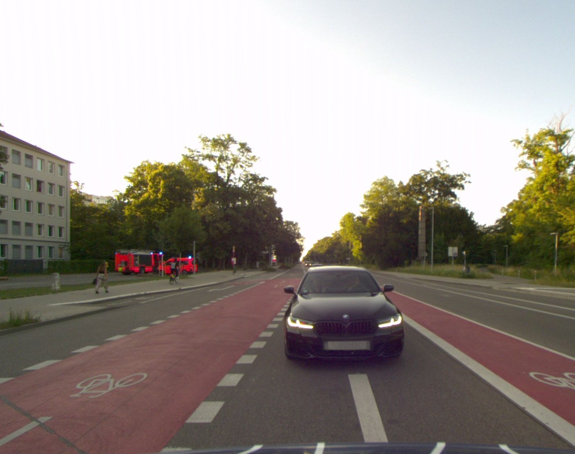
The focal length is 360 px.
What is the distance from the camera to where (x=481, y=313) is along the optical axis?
10803 millimetres

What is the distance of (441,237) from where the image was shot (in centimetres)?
5791

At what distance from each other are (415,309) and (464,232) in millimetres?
54913

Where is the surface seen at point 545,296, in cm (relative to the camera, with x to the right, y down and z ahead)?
(1340, 357, 1686)

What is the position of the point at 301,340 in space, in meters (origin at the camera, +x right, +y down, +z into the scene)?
(0.22, 1.61, 4.91)

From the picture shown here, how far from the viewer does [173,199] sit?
205 ft

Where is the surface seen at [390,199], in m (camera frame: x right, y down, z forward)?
(22.18, -5.69, 74.77)

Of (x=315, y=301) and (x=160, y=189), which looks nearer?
(x=315, y=301)

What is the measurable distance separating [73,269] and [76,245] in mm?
10015

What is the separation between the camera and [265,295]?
1742 cm

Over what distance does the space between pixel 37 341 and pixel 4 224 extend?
173 ft

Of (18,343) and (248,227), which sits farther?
(248,227)

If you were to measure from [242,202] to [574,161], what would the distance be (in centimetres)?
4523

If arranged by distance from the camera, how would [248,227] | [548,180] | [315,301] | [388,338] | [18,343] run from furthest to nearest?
[248,227]
[548,180]
[18,343]
[315,301]
[388,338]

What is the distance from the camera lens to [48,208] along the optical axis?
57.7 metres

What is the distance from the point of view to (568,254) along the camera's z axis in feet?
102

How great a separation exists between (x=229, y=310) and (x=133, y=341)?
4680 millimetres

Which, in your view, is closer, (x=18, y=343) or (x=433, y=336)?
(x=433, y=336)

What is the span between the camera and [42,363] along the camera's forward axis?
257 inches

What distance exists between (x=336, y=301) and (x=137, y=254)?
1770 inches

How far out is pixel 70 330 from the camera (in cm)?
977

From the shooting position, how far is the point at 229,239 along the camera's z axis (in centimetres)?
5650

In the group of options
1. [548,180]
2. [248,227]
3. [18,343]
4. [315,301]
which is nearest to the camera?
[315,301]
